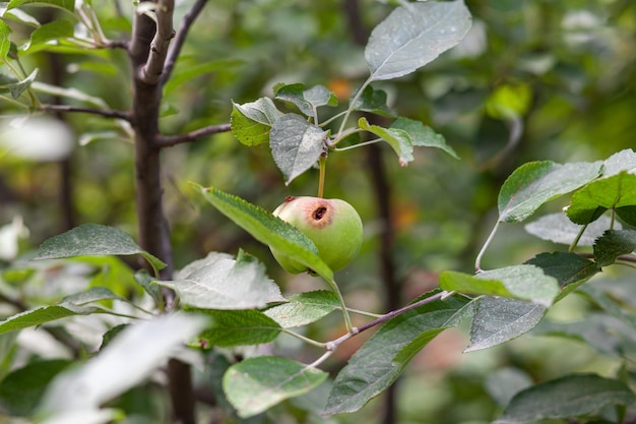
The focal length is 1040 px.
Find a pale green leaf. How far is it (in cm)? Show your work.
Pixel: (268, 230)
Edge pixels: (195, 185), (332, 271)
Apparent size = sqrt((332 - 195)^2 + (271 - 185)^2) = 162 px
Real size ≈ 7.1 cm
Depth = focal length * real size / apparent size = 1040 * 7.1 / 162 = 45.6 cm
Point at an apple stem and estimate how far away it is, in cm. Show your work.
Pixel: (322, 174)
Edge pixels: (320, 197), (323, 154)
Apparent size = sqrt((323 - 320)^2 + (197 - 154)^2) = 43 px
Real size ≈ 2.2 cm
Depth = focal length * real size / apparent size = 1040 * 2.2 / 43 = 53.2 cm
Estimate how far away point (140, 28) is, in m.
0.575
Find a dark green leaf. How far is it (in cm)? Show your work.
Pixel: (391, 353)
Edge pixels: (325, 410), (460, 296)
Apparent size = sqrt((460 - 325)^2 + (410 - 296)^2) = 177 px
Real size ≈ 9.1 cm
Depth = focal length * real size / apparent size = 1040 * 9.1 / 177 = 53.5 cm
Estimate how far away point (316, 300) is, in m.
0.526
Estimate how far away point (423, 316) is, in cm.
54.1
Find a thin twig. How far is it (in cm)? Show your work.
Pixel: (88, 111)
Edge pixels: (41, 106), (131, 116)
Apparent size = sqrt((131 - 41)^2 + (116 - 106)^2) = 91 px
Real size ≈ 5.1 cm
Depth = focal length * real size / apparent size = 1040 * 5.1 / 91 = 58.3 cm
